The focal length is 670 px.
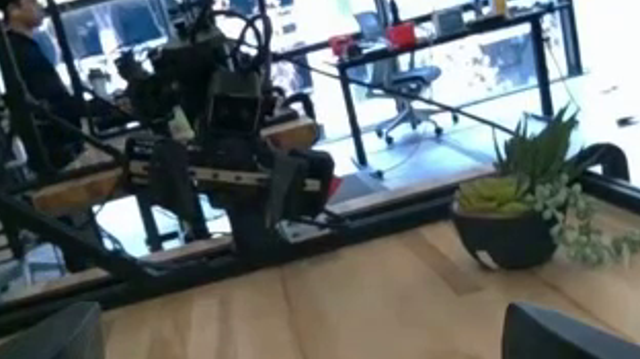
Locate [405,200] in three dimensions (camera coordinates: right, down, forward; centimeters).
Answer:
(10.3, 2.6, 83.8)

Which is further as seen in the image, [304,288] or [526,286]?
[304,288]

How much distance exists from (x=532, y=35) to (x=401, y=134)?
1.001m

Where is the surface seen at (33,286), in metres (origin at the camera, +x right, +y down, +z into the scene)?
(-0.368, 0.137, 0.823)

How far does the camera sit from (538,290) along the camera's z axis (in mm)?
560

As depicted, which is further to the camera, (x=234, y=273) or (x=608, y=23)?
(x=608, y=23)

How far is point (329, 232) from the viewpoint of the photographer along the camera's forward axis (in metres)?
0.770

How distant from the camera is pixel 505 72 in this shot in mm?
4293

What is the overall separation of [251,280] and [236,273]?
27 millimetres

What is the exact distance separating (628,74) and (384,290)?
426.7 cm

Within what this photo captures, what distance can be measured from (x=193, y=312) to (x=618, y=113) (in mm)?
4299

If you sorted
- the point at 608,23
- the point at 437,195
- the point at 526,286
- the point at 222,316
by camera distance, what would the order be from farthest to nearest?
1. the point at 608,23
2. the point at 437,195
3. the point at 222,316
4. the point at 526,286

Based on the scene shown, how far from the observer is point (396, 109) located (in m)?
4.185

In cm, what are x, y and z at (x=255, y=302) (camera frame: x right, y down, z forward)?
(-6.6, 12.4, 66.4)

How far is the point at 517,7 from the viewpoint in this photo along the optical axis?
4.319 meters

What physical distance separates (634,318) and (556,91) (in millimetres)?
4137

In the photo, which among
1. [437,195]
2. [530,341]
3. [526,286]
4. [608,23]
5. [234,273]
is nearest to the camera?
[530,341]

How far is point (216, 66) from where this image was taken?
603 mm

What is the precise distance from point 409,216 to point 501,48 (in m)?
3.712

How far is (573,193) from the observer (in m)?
0.611

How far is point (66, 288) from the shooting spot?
0.785 m

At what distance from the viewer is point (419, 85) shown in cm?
423.4

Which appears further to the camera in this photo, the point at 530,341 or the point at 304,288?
the point at 304,288
